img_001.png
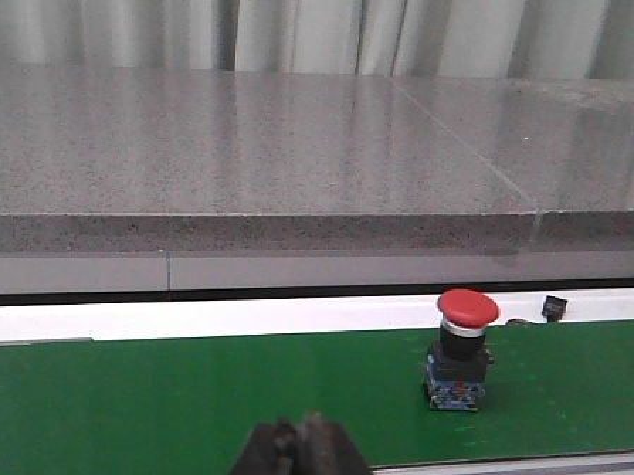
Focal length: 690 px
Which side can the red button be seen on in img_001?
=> right
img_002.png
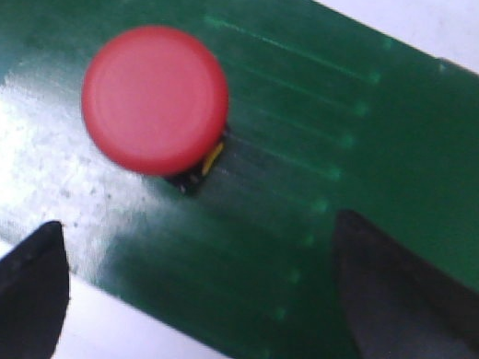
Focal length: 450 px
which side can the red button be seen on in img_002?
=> left
